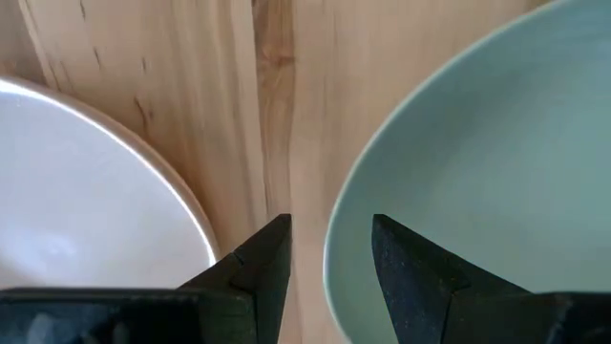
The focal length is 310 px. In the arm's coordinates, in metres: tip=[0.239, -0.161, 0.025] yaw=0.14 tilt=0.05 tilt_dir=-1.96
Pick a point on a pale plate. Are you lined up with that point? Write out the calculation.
Pale plate: pixel (105, 227)
Where the gripper would land: (334, 216)
Error right in the image: about -0.116 m
Error up in the image: about -0.025 m
Image right, in the arm's axes = (cos(yaw), sin(yaw)) = (cos(0.14), sin(0.14)) = (0.990, 0.140)
Image up, in the arm's axes = (-sin(yaw), cos(yaw)) = (-0.140, 0.990)
Move = error right * image right + error up * image up = -0.116 * (0.990, 0.140) + (-0.025) * (-0.140, 0.990) = (-0.111, -0.041) m
Goal = tip + move = (0.239, -0.161) + (-0.111, -0.041) = (0.128, -0.202) m
Length of the move = sqrt((-0.111)^2 + (-0.041)^2) = 0.118 m
Lined up (within 0.02 m)? 0.118 >= 0.02, so no
